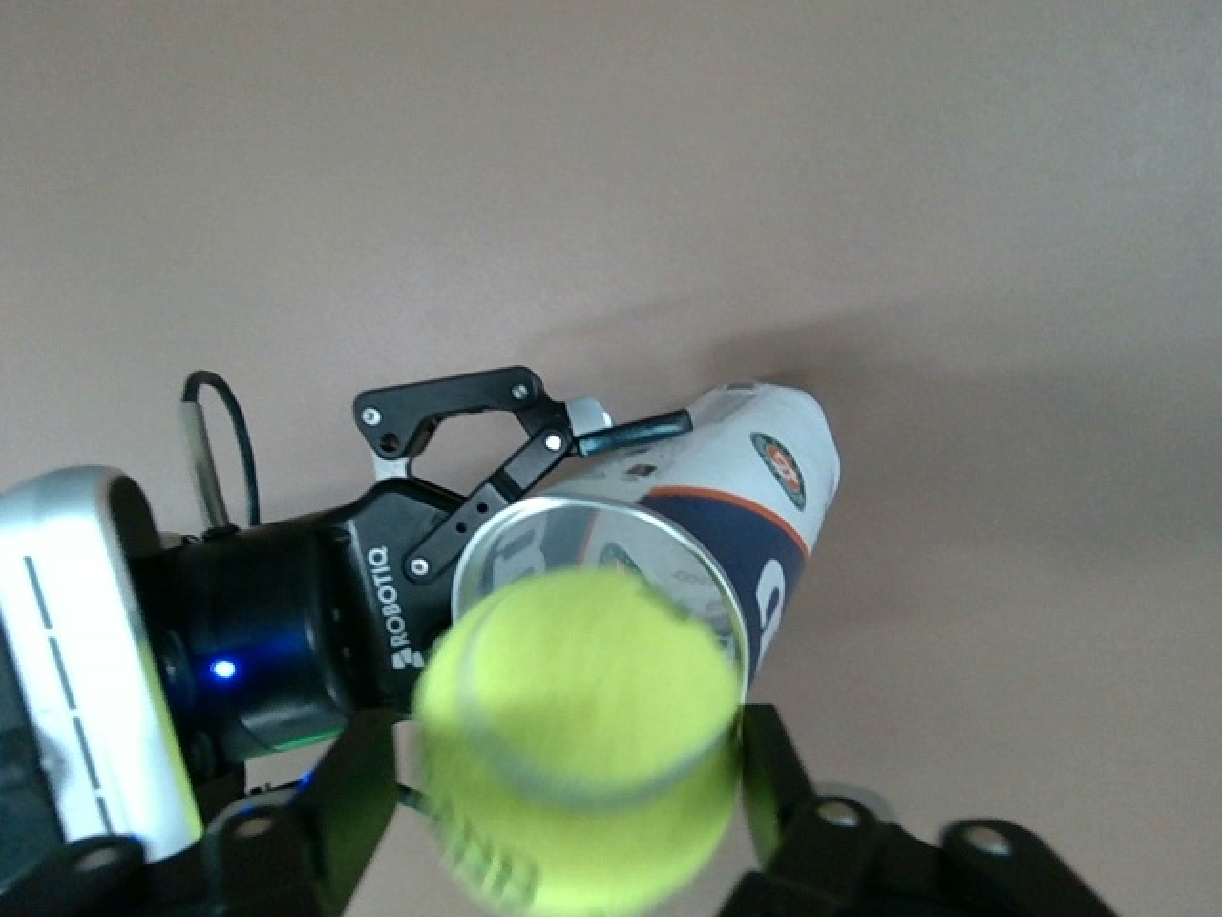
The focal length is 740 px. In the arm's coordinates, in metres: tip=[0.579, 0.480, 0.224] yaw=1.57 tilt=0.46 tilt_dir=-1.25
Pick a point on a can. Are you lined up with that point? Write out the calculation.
Can: pixel (715, 511)
Spot straight below the gripper: (566, 730)
Error right in the picture: about 0.021 m
Error up in the picture: about 0.041 m
Picture right, in the arm's axes = (cos(yaw), sin(yaw)) = (cos(1.57), sin(1.57)) = (0.001, 1.000)
Picture up, in the arm's axes = (-sin(yaw), cos(yaw)) = (-1.000, 0.001)
Move = error right * picture right + error up * picture up = 0.021 * (0.001, 1.000) + 0.041 * (-1.000, 0.001) = (-0.041, 0.021) m
Goal = tip + move = (0.579, 0.480) + (-0.041, 0.021) = (0.538, 0.501) m
Length of the move = sqrt((-0.041)^2 + 0.021^2) = 0.046 m
Lined up (within 0.02 m)? 0.046 >= 0.02, so no
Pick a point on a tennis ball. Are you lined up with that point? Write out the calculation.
Tennis ball: pixel (575, 711)
Spot straight below the gripper: (566, 730)
Error right in the picture: about 0.013 m
Error up in the picture: about 0.020 m
Picture right, in the arm's axes = (cos(yaw), sin(yaw)) = (cos(1.57), sin(1.57)) = (0.001, 1.000)
Picture up, in the arm's axes = (-sin(yaw), cos(yaw)) = (-1.000, 0.001)
Move = error right * picture right + error up * picture up = 0.013 * (0.001, 1.000) + 0.020 * (-1.000, 0.001) = (-0.020, 0.013) m
Goal = tip + move = (0.579, 0.480) + (-0.020, 0.013) = (0.559, 0.493) m
Length of the move = sqrt((-0.020)^2 + 0.013^2) = 0.024 m
Lined up (within 0.02 m)? 0.024 >= 0.02, so no
